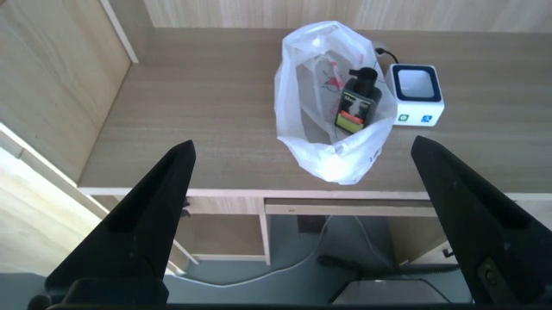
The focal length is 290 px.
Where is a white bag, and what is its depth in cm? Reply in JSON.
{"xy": [324, 50], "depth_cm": 59.3}
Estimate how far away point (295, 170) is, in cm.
49.1
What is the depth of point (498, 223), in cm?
8.0
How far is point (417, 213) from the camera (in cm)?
59.6
